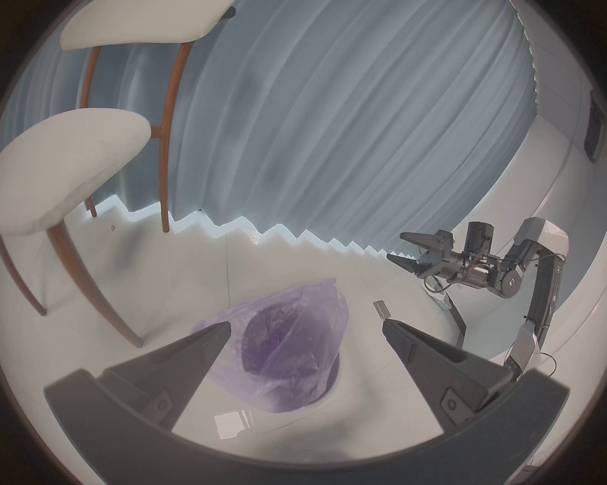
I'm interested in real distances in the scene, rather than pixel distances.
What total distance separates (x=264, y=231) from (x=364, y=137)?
24.17 inches

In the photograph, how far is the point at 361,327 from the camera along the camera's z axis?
726mm

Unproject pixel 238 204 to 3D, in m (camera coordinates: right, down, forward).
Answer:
(-0.291, -0.174, 0.697)

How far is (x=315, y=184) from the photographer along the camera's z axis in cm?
74.9

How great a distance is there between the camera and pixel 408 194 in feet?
3.09

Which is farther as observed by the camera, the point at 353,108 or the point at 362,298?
the point at 362,298

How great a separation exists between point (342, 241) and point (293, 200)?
1.573ft

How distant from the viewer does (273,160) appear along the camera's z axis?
2.002 feet

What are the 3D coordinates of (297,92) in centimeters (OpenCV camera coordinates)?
(-2.0, -51.6, 43.6)

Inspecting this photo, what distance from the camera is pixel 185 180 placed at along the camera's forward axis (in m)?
0.50

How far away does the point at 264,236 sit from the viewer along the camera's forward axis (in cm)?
85.2

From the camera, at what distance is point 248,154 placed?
515 mm

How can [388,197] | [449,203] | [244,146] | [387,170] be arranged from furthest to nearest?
[449,203]
[388,197]
[387,170]
[244,146]

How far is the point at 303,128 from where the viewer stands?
50.6cm

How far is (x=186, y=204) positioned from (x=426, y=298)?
6.386ft

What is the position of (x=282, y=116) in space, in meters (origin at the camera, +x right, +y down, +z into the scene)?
(-0.074, -0.451, 0.489)

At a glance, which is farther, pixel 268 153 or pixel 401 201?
pixel 401 201

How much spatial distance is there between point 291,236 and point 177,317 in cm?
70.0

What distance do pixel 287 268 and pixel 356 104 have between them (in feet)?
2.54

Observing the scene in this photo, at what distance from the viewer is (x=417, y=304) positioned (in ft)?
3.76

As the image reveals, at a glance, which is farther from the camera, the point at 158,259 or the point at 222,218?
the point at 222,218

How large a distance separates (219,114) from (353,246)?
1.17 metres

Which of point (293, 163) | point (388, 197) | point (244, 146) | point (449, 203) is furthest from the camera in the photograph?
point (449, 203)
